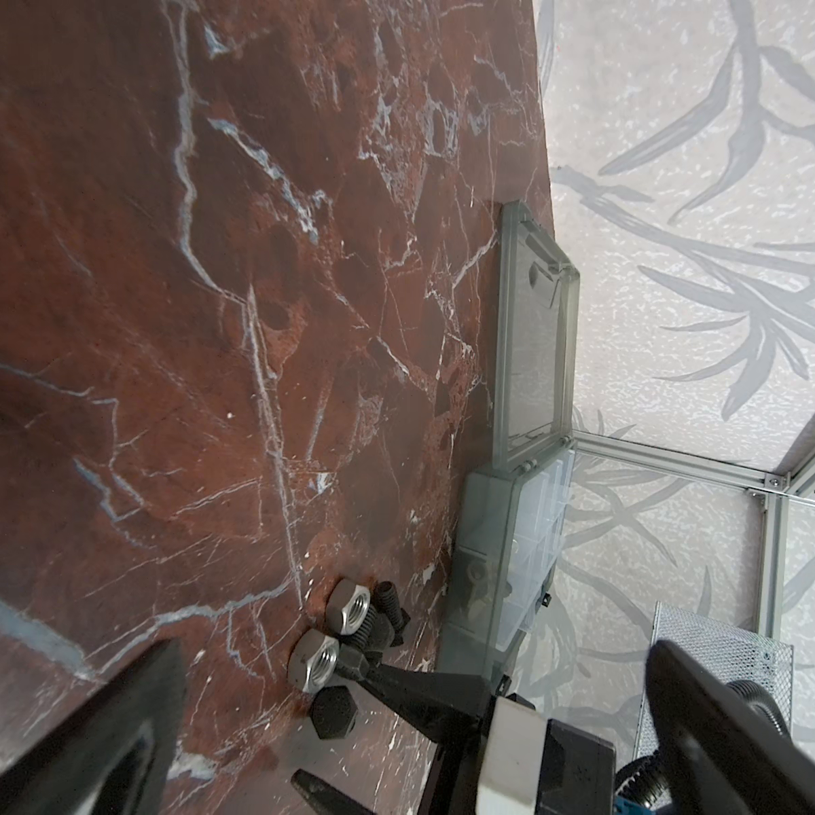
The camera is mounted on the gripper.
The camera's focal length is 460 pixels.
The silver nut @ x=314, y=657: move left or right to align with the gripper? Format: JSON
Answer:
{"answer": "right"}
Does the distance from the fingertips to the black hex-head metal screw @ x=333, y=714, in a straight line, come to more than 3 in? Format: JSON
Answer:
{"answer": true}
